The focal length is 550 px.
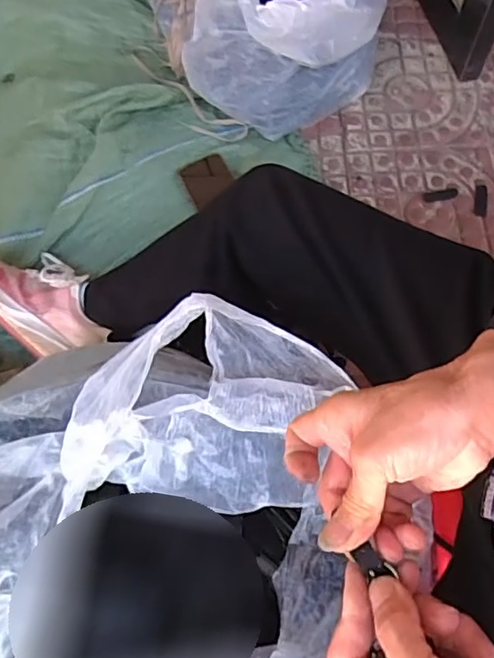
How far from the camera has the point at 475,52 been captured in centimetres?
80.7

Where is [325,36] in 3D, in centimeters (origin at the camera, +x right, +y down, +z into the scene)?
(11.7, -43.6, 77.1)

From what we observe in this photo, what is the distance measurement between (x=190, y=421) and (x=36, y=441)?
0.346 feet

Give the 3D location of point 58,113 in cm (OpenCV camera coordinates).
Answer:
(-30.5, -35.7, 91.0)

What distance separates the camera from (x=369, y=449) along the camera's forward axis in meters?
0.270

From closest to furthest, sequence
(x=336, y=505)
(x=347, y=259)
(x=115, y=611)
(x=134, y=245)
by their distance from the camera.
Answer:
(x=336, y=505) → (x=115, y=611) → (x=347, y=259) → (x=134, y=245)

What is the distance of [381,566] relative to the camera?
28.2 centimetres

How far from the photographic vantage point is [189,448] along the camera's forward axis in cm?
43.4

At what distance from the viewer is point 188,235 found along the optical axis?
0.613m

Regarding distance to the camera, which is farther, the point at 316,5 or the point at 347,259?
the point at 316,5

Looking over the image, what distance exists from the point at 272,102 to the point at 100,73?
1.013 feet

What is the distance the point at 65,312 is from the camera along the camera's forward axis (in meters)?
0.776

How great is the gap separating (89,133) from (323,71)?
0.396 m

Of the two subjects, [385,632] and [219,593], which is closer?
[385,632]

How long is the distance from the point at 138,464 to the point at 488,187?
0.733 metres

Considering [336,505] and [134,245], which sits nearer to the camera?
[336,505]

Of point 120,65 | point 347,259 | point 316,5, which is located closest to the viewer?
point 347,259

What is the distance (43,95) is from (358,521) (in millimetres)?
893

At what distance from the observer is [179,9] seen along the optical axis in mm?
890

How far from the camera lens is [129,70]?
0.945m

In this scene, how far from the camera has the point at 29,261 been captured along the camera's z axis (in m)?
0.874

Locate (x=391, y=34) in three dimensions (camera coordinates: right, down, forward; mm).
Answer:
(279, -573, 994)

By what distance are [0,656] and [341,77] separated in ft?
2.803
